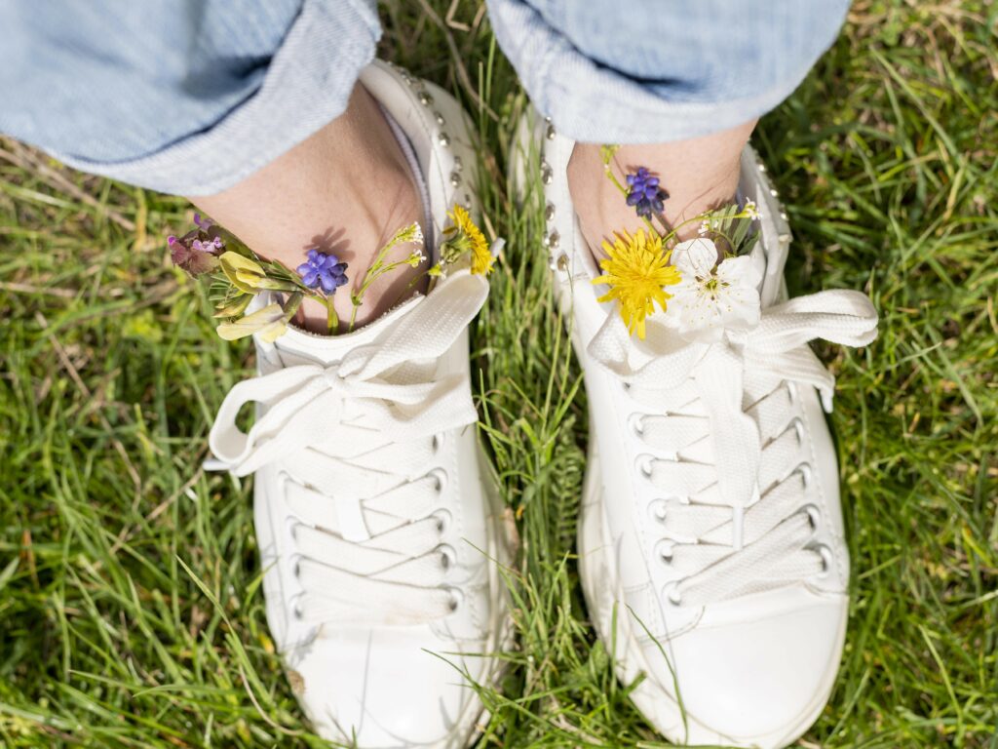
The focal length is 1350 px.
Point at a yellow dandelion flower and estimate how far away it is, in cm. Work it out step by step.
Position in the image: (636, 276)
Edges: (637, 230), (640, 337)
Size in the image = sqrt((640 - 637)^2 + (337 - 230)^2) = 107 px
Actual size: about 3.9 cm
Depth = focal length * actual size / size in the image = 1350 * 3.9 / 107 = 49.2 cm
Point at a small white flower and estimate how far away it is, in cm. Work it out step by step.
Position in the image: (712, 292)
Edges: (691, 240), (729, 329)
Size in the image = sqrt((729 - 691)^2 + (329 - 240)^2) = 97 px
Actual size: about 3.5 cm
Depth = focal length * actual size / size in the image = 1350 * 3.5 / 97 = 48.7 cm
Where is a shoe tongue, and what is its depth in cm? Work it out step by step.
Position in the image: (341, 342)
Edges: (259, 344), (423, 298)
Size in the image = sqrt((423 - 259)^2 + (344 - 298)^2) = 170 px
Actual size: about 6.3 cm
Depth = focal length * actual size / size in the image = 1350 * 6.3 / 170 = 50.0 cm
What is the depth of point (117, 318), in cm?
64.2
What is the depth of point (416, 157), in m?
0.55
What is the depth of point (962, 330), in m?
0.60
